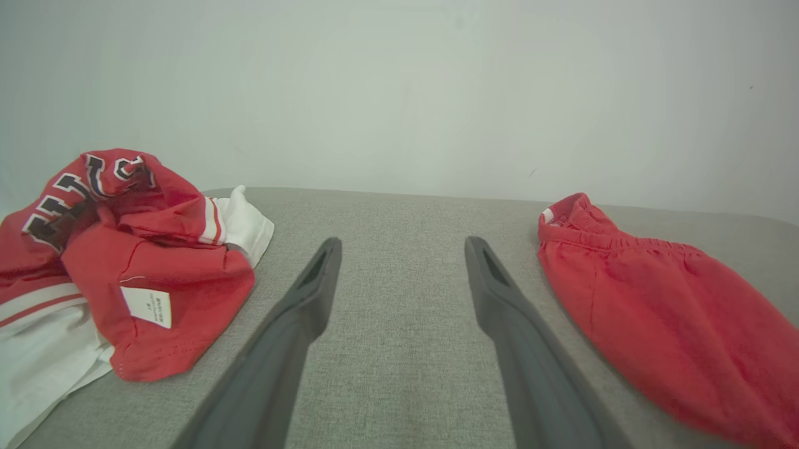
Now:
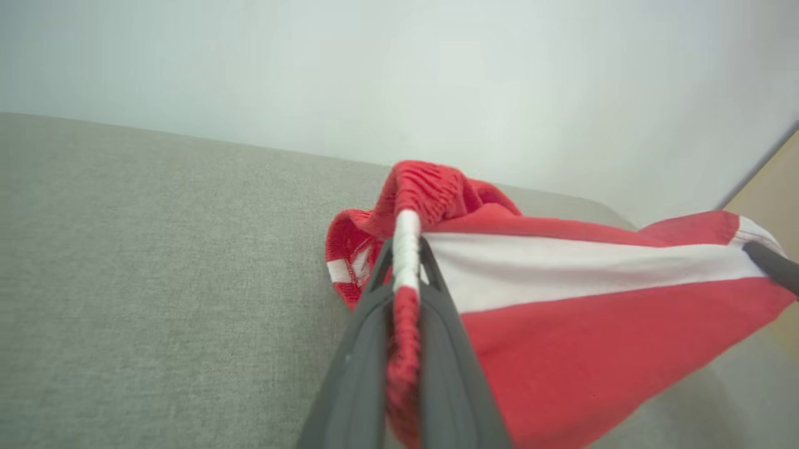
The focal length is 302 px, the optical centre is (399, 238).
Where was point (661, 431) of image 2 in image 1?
out of view
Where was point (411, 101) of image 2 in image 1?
[540, 140]
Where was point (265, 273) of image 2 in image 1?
[457, 285]
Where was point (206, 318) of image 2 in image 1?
[426, 314]
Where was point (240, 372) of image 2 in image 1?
[459, 352]
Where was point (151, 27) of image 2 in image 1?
[338, 118]
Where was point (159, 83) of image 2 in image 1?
[341, 156]
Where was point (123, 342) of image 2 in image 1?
[379, 326]
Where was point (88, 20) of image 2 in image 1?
[298, 120]
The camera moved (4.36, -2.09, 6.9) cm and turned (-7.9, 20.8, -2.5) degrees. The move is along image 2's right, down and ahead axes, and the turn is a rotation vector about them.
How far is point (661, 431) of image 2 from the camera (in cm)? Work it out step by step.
Same point in image 1: out of view, so can't triangulate
Depth by eye ≈ 21.9 cm
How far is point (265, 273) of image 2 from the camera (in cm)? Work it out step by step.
Same point in image 1: (457, 285)
Lens distortion: small
Without the rotation = (457, 285) rotated by (7.9, -20.8, 2.5) degrees = (345, 243)
Parallax in x = 345 − 265 = 80 px
Pixels from centre = 345 − 399 = -54 px
Depth = (focal length × move right − pixels from centre × move ahead) ÷ parallax = (302 × 4.36 − (-54) × 6.9) ÷ 80 = (1316.72 − (-372.6)) ÷ 80 = 1689.32 ÷ 80 = 21.1 cm
